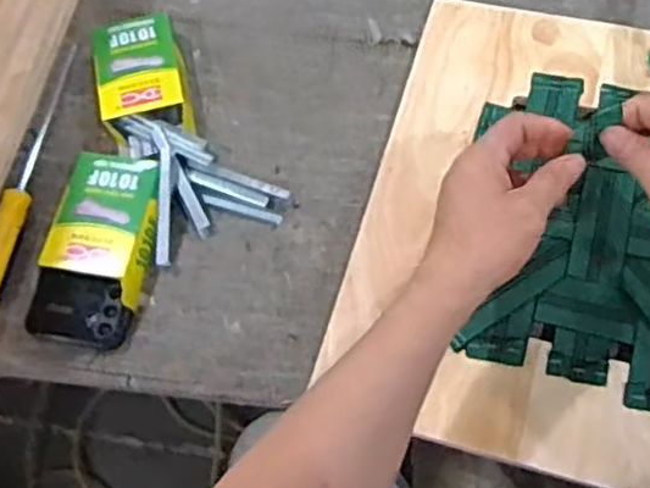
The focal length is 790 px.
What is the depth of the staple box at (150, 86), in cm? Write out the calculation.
Edge pixels: (165, 14), (185, 130)
Actual size ≈ 11.2 cm
Size in pixels = √((185 - 165)² + (130 - 14)²) = 118 px
Depth = focal length · actual size / size in pixels = 790 · 11.2 / 118 = 75.0 cm
